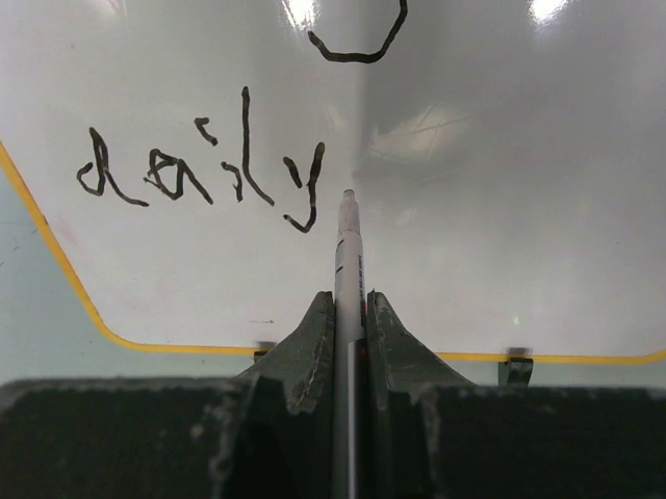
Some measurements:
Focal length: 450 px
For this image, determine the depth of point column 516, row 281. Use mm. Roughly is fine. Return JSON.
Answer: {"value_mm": 225}
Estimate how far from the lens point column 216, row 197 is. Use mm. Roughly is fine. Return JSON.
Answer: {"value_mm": 211}
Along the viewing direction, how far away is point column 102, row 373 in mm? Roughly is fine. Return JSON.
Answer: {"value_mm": 318}
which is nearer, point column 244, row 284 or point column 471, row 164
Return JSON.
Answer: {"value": "point column 471, row 164"}
